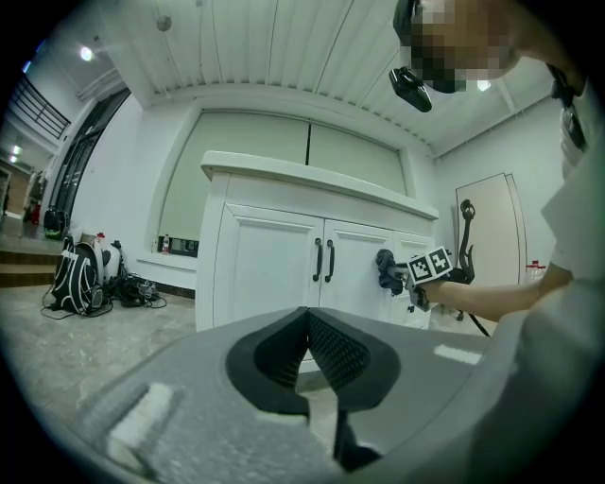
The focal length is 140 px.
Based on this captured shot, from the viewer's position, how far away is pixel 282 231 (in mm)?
376

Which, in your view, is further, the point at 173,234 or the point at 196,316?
the point at 173,234

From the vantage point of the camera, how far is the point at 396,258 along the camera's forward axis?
478 millimetres

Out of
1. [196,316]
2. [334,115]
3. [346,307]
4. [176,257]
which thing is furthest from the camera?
[334,115]

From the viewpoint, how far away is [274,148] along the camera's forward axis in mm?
1612

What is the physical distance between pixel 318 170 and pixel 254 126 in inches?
76.19

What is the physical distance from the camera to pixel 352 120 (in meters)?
1.733

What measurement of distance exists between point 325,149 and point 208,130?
1.650 metres

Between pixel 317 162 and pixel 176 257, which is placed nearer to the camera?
pixel 176 257

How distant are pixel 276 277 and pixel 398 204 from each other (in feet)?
1.619

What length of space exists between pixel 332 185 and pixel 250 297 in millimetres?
377

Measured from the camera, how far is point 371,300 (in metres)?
0.432

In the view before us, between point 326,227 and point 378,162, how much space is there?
2.241 meters

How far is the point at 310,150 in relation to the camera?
1713mm

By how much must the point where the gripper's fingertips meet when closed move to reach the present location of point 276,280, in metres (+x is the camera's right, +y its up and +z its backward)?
(-0.078, -0.055, -0.247)

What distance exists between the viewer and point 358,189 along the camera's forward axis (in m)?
0.414

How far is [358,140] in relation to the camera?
6.315 feet

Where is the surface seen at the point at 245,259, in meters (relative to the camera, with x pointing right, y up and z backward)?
(-0.146, -0.053, -0.341)

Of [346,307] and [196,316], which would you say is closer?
[196,316]

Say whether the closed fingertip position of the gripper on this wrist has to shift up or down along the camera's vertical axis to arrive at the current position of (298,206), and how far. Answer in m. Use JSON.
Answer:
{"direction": "up", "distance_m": 0.143}

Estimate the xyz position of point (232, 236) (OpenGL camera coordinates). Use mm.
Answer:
(-179, 4, -334)

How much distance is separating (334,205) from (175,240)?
68.34 inches

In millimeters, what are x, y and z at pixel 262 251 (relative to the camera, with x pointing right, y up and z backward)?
(-106, -34, -355)

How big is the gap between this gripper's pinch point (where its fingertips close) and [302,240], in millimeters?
282

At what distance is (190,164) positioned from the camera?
1.372m

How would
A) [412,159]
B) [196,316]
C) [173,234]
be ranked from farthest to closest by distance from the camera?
[412,159] > [173,234] > [196,316]

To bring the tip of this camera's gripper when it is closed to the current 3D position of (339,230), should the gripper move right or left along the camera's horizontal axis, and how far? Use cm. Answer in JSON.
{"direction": "right", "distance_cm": 10.0}
